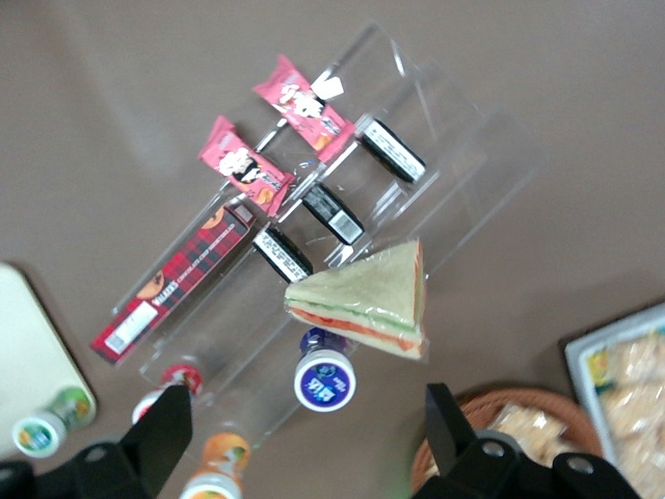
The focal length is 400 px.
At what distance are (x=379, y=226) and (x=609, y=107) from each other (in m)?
0.358

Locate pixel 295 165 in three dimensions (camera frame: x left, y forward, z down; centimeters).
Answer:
(5.7, 54.7, -11.5)

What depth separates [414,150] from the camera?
55.3 centimetres

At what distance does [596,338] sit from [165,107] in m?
0.700

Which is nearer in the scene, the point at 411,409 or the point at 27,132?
the point at 27,132

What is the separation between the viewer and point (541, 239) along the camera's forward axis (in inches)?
23.10

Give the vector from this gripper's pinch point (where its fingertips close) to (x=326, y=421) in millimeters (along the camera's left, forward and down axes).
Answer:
(7, 478, 218)

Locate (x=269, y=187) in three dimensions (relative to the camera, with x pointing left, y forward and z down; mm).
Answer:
(82, 488, -76)

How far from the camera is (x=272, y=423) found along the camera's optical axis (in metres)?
0.624

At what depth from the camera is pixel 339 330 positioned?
388 mm

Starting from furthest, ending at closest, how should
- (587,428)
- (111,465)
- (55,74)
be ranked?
(587,428), (55,74), (111,465)

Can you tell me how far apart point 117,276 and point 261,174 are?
0.270m

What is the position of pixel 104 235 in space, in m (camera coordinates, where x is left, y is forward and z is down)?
(0.326, 0.556, -0.021)

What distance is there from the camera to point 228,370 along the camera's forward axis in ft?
1.938

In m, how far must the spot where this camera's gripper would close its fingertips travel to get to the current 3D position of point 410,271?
0.233

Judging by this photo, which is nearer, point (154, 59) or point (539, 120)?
point (154, 59)

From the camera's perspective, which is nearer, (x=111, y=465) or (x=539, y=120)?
(x=111, y=465)

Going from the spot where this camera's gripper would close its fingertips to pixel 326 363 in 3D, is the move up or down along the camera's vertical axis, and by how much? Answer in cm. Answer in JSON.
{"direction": "down", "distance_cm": 4.8}

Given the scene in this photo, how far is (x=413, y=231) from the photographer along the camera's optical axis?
1.892 ft

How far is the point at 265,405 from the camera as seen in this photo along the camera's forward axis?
0.610 metres

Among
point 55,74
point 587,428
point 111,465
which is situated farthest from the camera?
point 587,428

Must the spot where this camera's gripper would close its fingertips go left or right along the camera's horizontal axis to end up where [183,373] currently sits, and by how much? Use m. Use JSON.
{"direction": "left", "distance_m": 0.179}

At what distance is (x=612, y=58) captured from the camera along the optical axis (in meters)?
0.537

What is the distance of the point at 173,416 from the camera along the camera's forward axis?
126mm

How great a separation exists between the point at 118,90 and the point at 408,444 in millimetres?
674

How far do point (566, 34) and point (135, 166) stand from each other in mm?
606

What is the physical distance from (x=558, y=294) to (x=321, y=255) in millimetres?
366
